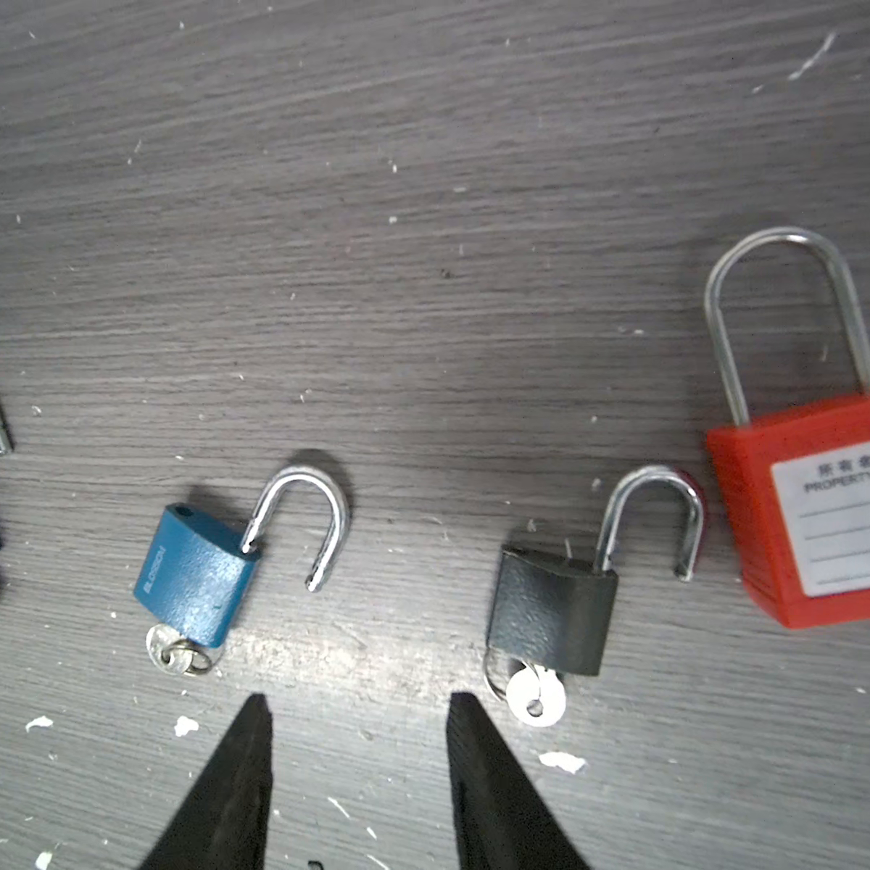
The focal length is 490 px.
Query: Which way in the image would the red padlock at (847, 504) need to slide to cover the black padlock at (554, 623), right or left? Answer in JSON.
Result: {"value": "left"}
Query: Between the black padlock at (554, 623) and the red padlock at (847, 504), which has the larger pixel column number, counting from the image's left edge: the red padlock at (847, 504) or the black padlock at (554, 623)? Answer in JSON.
Result: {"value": "the red padlock"}
